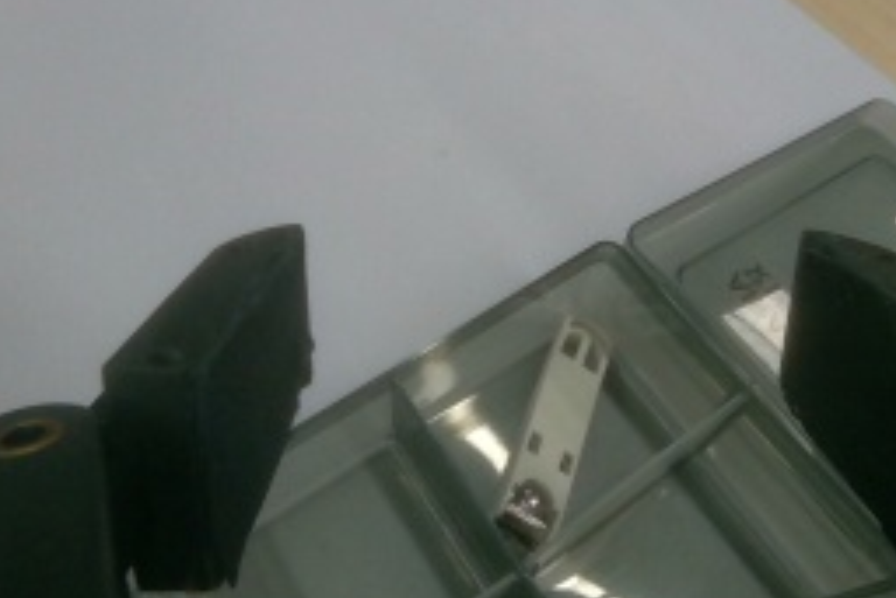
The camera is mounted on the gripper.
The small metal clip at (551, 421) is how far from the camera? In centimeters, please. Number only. 17.9
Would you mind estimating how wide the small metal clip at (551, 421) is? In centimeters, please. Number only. 1.3
